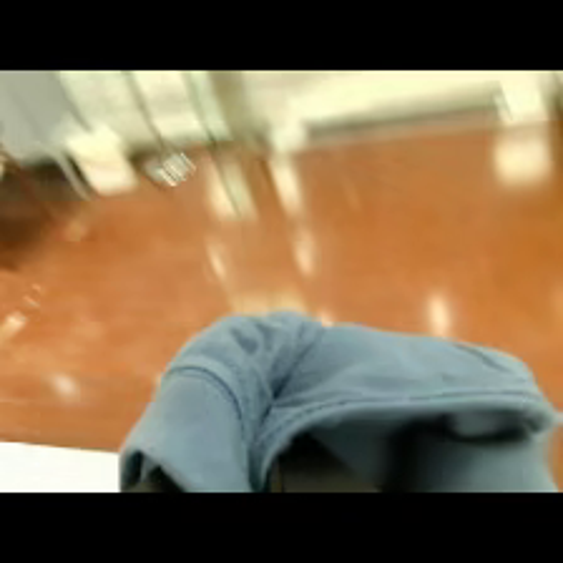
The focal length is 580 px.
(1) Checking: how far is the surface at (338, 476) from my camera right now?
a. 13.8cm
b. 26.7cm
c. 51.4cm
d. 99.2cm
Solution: a. 13.8cm
